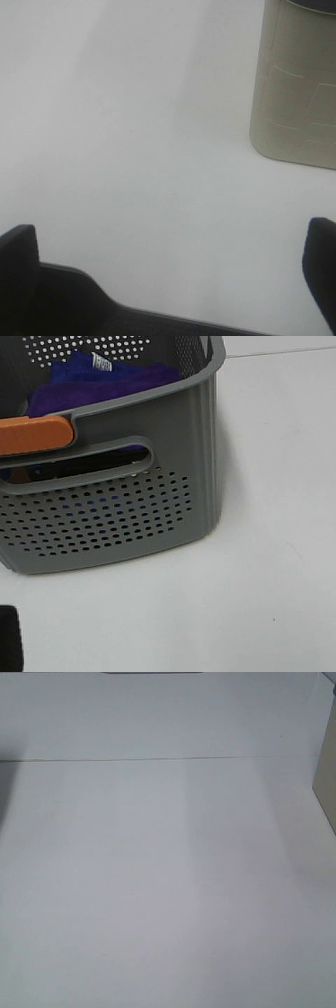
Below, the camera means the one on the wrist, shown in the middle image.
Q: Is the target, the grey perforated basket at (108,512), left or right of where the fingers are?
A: For the grey perforated basket at (108,512), it's left.
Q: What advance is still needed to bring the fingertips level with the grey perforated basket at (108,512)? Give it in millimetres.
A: About 262 millimetres along the axis.
